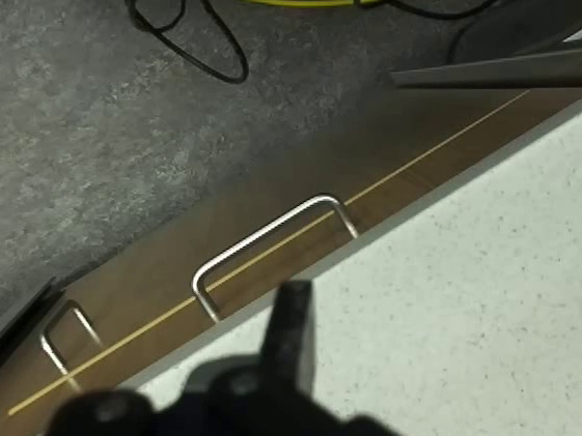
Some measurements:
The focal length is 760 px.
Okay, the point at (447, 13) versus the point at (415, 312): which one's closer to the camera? Should be the point at (415, 312).
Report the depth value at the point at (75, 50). Around 48.5 inches.
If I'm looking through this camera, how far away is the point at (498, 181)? I'd estimate 14.8 inches.
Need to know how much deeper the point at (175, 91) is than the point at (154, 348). About 29.4 inches further away.
